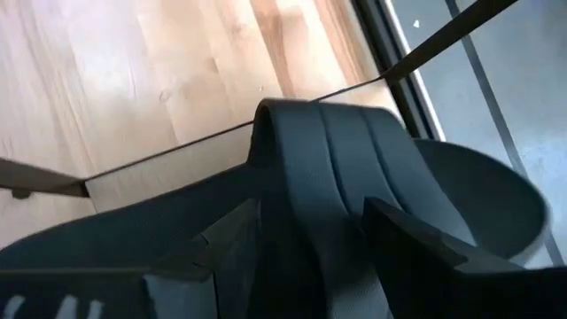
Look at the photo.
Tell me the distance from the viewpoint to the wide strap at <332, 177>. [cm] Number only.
11.9
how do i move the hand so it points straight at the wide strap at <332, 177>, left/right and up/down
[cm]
right 0.8, up 0.7
